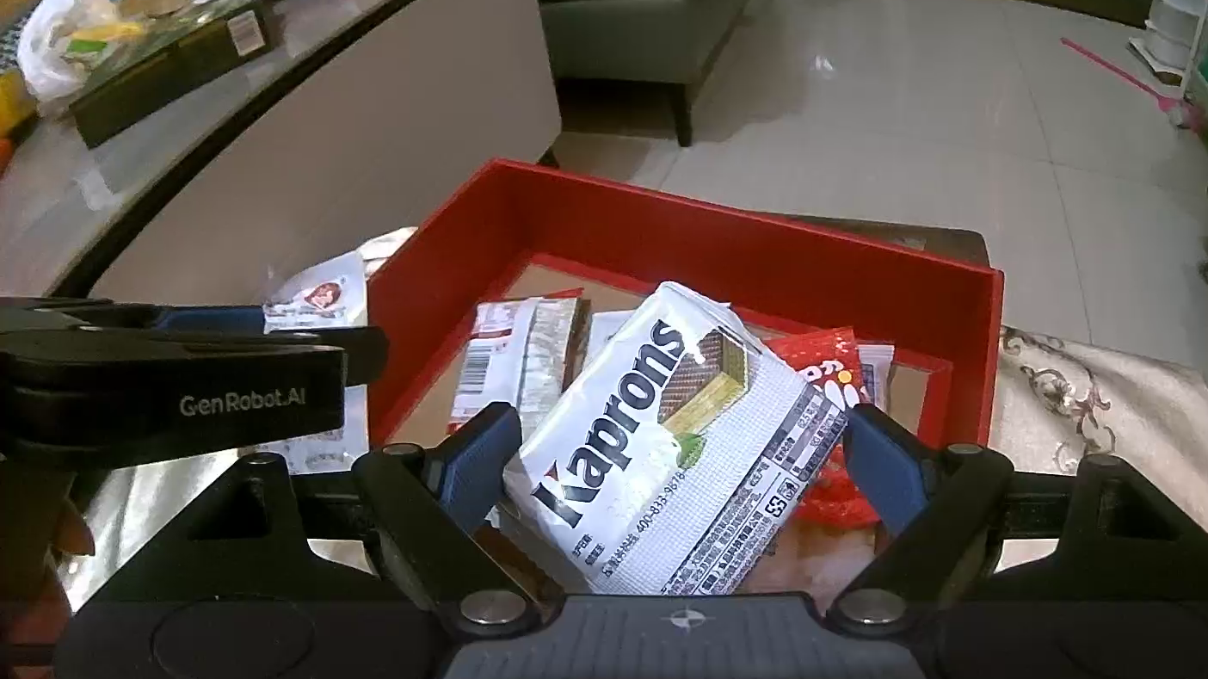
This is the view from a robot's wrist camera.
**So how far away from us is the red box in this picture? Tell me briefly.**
32.6 cm or so.

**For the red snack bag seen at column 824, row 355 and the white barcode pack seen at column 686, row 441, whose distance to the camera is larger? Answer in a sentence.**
The red snack bag is farther.

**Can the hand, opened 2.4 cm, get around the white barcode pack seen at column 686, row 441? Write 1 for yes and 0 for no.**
0

